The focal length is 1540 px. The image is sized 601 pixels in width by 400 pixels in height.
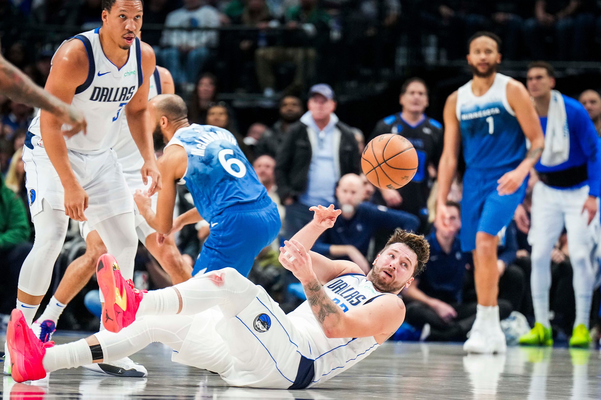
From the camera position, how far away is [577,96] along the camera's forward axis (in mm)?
22691

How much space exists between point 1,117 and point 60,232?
11.7m

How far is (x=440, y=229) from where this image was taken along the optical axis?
603 inches

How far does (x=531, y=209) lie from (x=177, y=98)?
24.0 feet

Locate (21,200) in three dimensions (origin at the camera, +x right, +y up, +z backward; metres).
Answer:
(-2.85, -0.01, -15.68)

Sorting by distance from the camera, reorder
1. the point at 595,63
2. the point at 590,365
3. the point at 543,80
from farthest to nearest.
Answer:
1. the point at 595,63
2. the point at 543,80
3. the point at 590,365

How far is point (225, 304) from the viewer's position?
25.0ft

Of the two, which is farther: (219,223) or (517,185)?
(517,185)

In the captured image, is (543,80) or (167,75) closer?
(167,75)

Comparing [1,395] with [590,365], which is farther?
[590,365]

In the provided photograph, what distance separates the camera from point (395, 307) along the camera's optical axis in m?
7.87

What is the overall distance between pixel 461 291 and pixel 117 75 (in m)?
7.60

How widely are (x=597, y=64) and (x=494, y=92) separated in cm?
980

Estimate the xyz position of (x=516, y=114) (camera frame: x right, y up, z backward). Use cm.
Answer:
(184, 73, -1307)

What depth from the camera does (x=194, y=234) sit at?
1611 cm

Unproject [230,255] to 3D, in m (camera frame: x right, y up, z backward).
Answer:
(-0.42, -0.34, -9.32)

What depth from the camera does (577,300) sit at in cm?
1559

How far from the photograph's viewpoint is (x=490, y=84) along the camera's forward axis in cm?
1332

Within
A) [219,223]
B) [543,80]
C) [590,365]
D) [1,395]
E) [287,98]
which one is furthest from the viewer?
[287,98]

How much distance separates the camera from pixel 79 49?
867 centimetres

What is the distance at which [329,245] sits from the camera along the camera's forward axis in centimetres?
1537

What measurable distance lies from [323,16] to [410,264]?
14.8 m

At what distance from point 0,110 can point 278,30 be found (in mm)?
4044
